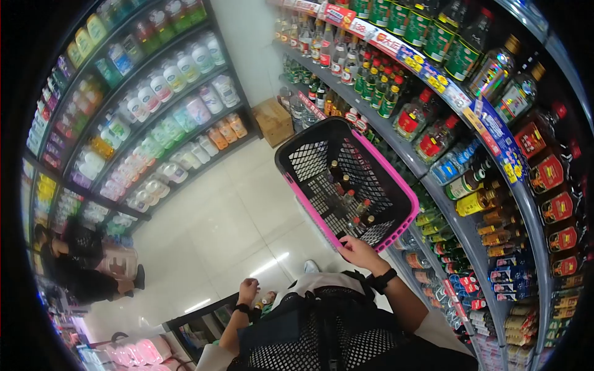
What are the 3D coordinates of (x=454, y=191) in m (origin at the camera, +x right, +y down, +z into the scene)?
(0.505, 0.001, 0.538)

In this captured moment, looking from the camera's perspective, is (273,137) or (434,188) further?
(273,137)

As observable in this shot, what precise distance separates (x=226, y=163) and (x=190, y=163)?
0.307 m

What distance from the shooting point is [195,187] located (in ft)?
4.522

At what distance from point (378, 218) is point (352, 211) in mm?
171

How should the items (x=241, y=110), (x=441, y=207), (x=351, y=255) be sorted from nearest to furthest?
(x=351, y=255), (x=441, y=207), (x=241, y=110)

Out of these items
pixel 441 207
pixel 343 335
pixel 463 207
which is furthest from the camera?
pixel 441 207

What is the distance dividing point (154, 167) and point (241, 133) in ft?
2.488

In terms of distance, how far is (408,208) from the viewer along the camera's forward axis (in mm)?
712

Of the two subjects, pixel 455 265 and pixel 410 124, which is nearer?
pixel 410 124

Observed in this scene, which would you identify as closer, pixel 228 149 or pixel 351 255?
pixel 351 255

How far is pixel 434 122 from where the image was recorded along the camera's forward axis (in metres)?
0.590

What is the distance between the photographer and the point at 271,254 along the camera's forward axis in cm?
131.4

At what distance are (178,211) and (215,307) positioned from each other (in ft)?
3.028

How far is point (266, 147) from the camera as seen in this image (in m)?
1.559

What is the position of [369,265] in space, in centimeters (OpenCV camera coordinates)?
(14.7, 18.8, 44.1)

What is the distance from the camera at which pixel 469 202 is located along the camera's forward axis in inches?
19.52

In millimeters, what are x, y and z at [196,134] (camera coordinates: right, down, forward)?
(-822, -401, 1131)

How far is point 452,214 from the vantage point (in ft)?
1.922

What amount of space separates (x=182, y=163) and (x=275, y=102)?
0.896m

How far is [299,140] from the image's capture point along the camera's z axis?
78.4 centimetres

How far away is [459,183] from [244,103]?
1.294 metres

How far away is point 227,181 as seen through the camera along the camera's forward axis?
1.377 meters
